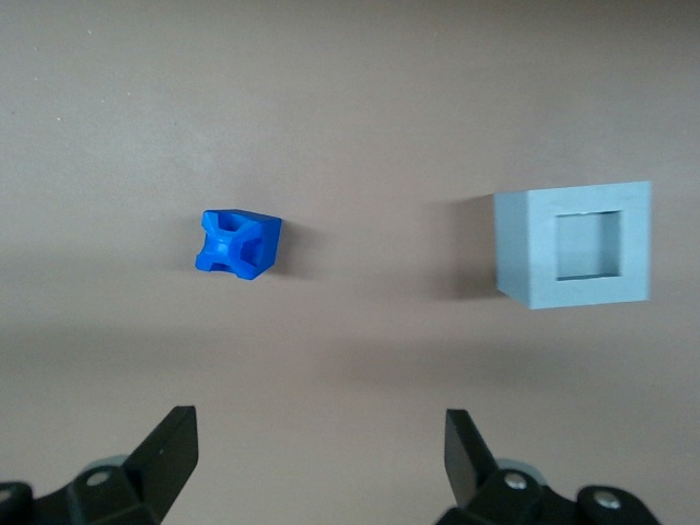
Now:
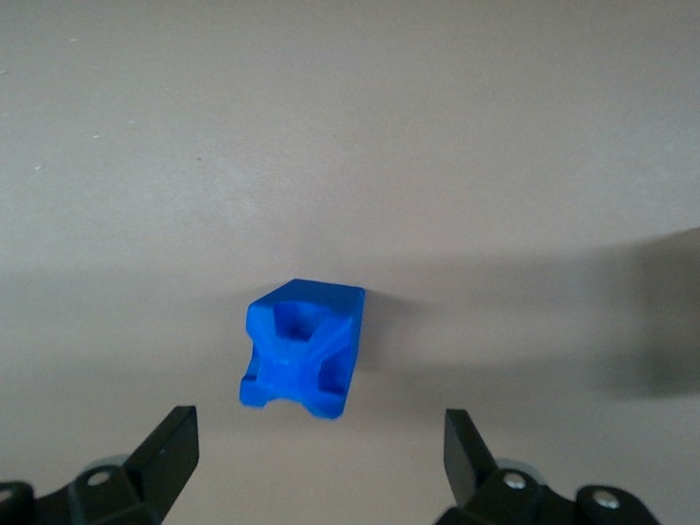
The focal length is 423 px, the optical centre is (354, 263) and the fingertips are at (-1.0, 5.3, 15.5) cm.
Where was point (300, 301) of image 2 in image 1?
[234, 214]
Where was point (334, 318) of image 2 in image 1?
[252, 222]
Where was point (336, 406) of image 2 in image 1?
[251, 272]
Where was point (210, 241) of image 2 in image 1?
[180, 180]
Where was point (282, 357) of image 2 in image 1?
[221, 238]
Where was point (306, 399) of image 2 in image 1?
[233, 265]
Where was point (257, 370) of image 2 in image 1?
[206, 248]
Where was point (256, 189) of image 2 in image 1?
[213, 147]
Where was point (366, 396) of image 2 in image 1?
[279, 296]
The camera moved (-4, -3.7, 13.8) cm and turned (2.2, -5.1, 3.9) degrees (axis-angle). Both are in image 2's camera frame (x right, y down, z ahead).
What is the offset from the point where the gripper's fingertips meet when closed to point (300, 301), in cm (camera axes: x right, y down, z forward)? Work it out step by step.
Match in image 1: (234, 214)
Lens distortion: small
With the camera's turn undone = (234, 214) rotated by (-2.2, 5.1, -3.9) degrees = (272, 238)
Disparity in y = 238 - 301 = -63 px
Pixels from centre = 238 - 263 = -25 px
Depth = (focal length * move down - pixels from centre * move ahead) / disparity = (423 * (-3.7) - (-25) * 13.8) / (-63) = (-1565.1 - (-345)) / (-63) = -1220.1 / (-63) = 19.4 cm
Right of the camera = (x - centre x) * depth / focal length = (300 - 354) * 19.4 / 423 = -2.5 cm
Down from the camera = (y - centre y) * depth / focal length = (301 - 263) * 19.4 / 423 = 1.7 cm
From the fingertips = (right, down, depth) - fingertips = (-2.5, 1.7, 19.4) - (-1.0, 5.3, 15.5) = (-1.5, -3.6, 3.9) cm
Would closing now pinch that exact spot? no
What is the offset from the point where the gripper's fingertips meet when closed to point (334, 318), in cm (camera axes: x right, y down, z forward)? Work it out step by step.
Match in image 1: (252, 222)
Lens distortion: small
With the camera's turn undone = (252, 222) rotated by (-2.2, 5.1, -3.9) degrees = (289, 245)
Disparity in y = 245 - 318 = -73 px
Pixels from centre = 245 - 263 = -18 px
Depth = (focal length * move down - pixels from centre * move ahead) / disparity = (423 * (-3.7) - (-18) * 13.8) / (-73) = (-1565.1 - (-248.4)) / (-73) = -1316.7 / (-73) = 18.0 cm
Right of the camera = (x - centre x) * depth / focal length = (334 - 354) * 18.0 / 423 = -0.9 cm
Down from the camera = (y - centre y) * depth / focal length = (318 - 263) * 18.0 / 423 = 2.3 cm
From the fingertips = (right, down, depth) - fingertips = (-0.9, 2.3, 18.0) - (-1.0, 5.3, 15.5) = (0.1, -3.0, 2.5) cm
Would closing now pinch that exact spot? no
